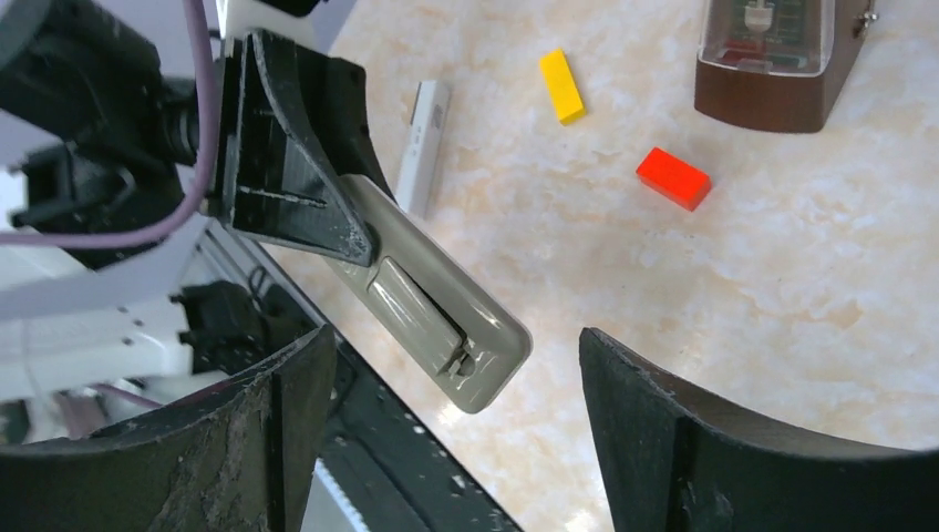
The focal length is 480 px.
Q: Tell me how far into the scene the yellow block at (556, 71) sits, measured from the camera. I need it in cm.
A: About 45.8 centimetres.
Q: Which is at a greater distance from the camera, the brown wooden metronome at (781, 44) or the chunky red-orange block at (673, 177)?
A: The chunky red-orange block is more distant.
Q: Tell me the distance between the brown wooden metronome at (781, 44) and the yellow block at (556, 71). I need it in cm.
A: It comes to 20.3 centimetres.
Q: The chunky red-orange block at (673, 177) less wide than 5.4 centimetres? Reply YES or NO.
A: YES
